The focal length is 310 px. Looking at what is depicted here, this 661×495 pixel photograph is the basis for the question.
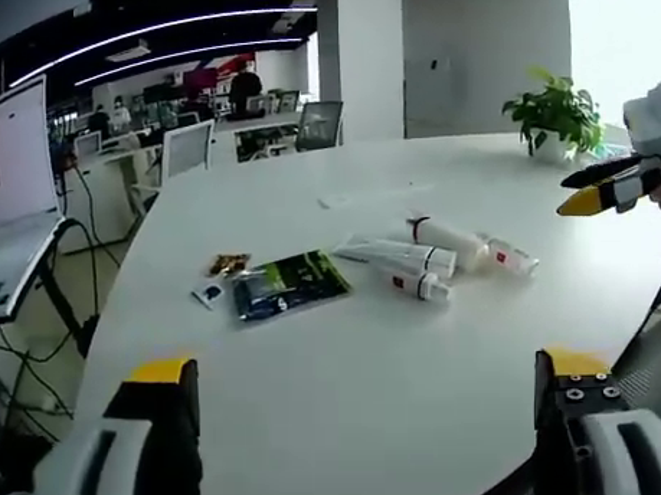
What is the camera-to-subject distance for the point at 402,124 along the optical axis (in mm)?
3090

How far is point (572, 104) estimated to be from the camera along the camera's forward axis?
717mm

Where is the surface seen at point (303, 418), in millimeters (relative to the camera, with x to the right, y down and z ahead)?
(-29, 154, 244)

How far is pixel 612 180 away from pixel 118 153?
2.92 m

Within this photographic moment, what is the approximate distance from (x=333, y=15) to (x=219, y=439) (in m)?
3.34

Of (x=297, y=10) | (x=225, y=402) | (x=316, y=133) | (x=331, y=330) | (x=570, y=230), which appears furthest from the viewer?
(x=297, y=10)

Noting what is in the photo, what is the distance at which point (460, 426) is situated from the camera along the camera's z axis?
213 mm

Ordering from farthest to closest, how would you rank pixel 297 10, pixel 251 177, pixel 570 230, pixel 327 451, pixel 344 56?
pixel 297 10 > pixel 344 56 > pixel 251 177 > pixel 570 230 > pixel 327 451

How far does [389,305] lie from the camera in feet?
1.20

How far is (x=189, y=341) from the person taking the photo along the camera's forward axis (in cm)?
33.4

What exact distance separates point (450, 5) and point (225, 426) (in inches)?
157.80

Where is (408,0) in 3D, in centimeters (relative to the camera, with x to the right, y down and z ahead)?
(98.1, -340.6, 308.7)

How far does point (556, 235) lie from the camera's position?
0.46 metres

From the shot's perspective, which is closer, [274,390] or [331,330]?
[274,390]

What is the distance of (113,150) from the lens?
210.9 cm

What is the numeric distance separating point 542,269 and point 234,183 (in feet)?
2.73

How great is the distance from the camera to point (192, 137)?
5.410 ft

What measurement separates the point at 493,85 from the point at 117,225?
3.85 m

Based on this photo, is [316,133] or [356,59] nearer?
[316,133]

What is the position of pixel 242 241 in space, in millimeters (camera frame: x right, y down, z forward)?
(-164, -10, 551)

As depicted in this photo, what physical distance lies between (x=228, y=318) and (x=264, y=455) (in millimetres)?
193

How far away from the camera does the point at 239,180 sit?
906 mm

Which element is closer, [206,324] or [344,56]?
[206,324]
